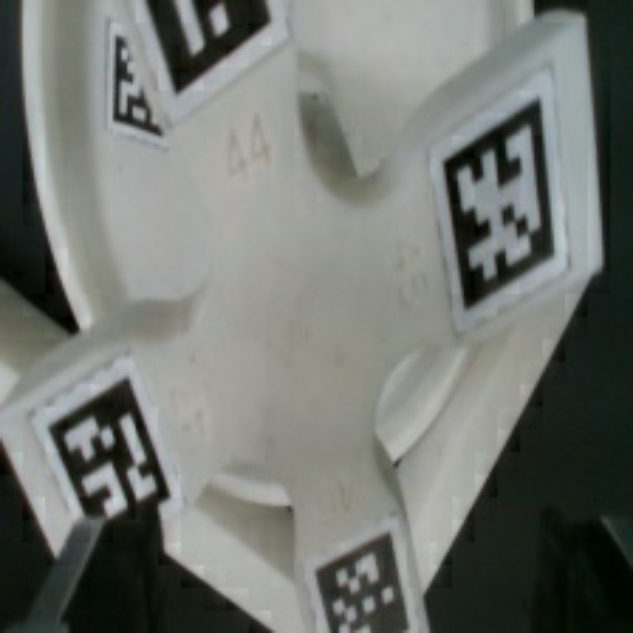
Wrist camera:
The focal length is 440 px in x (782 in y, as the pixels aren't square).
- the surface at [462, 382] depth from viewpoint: 21.7 cm
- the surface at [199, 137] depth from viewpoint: 8.5 cm
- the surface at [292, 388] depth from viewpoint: 9.9 cm
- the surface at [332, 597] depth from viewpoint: 11.4 cm
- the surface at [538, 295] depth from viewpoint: 9.6 cm
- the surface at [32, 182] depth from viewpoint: 19.5 cm
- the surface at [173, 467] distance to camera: 10.1 cm
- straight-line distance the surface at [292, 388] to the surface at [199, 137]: 3.6 cm
